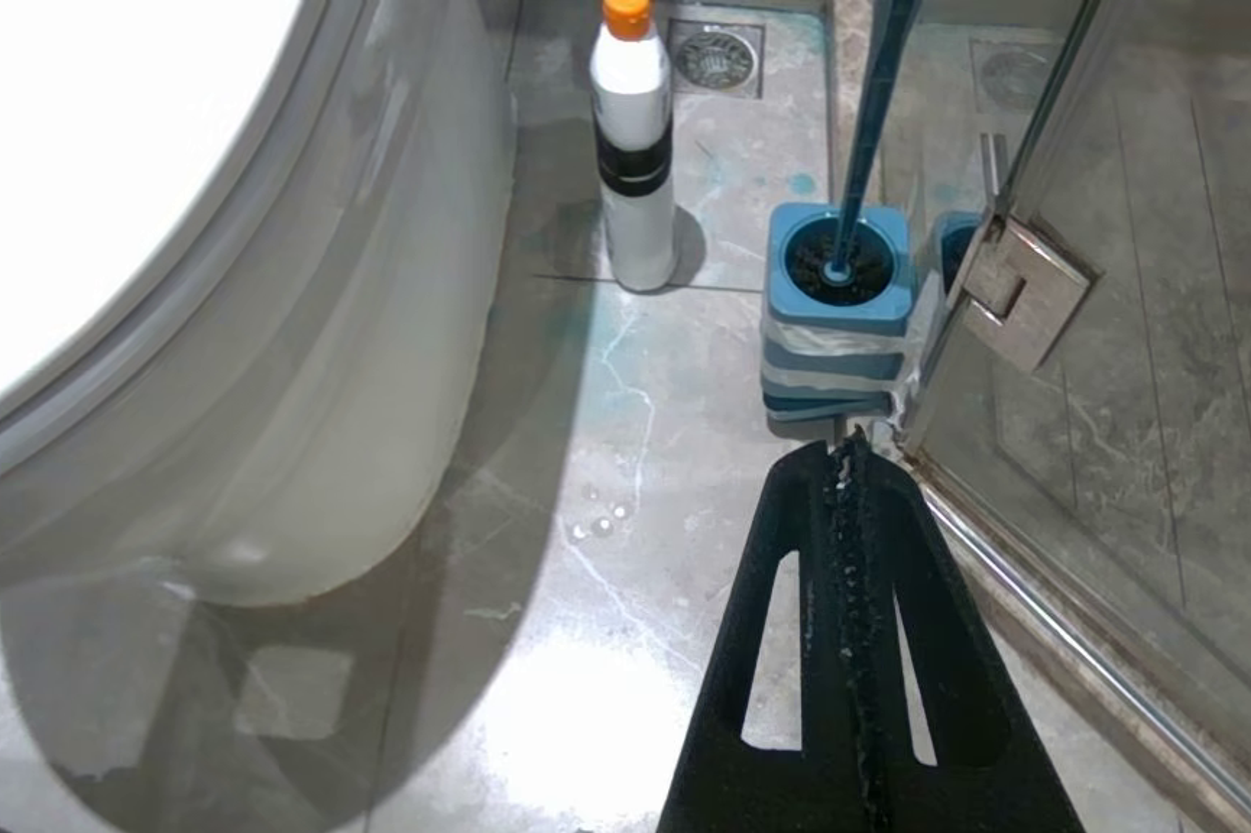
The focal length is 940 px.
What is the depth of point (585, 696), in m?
0.70
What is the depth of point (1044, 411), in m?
0.57
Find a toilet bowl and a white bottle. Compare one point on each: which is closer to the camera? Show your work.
Toilet bowl: pixel (167, 193), depth: about 29.4 cm
White bottle: pixel (629, 70), depth: about 63.7 cm
Compare the depths: 29.4 < 63.7
Closer: toilet bowl
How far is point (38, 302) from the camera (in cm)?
28.0
